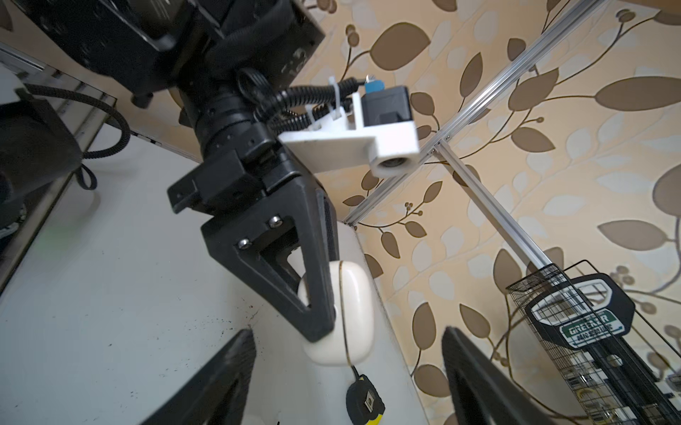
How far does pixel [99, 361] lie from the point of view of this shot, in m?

That's 0.259 m.

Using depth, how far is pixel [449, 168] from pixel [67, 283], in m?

roughly 0.842 m

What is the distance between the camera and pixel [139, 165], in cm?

Around 43.2 cm.

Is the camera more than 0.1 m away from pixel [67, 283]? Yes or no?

Yes.

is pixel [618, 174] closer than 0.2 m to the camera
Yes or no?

No.

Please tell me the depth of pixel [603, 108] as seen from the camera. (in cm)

That's 56.7 cm.

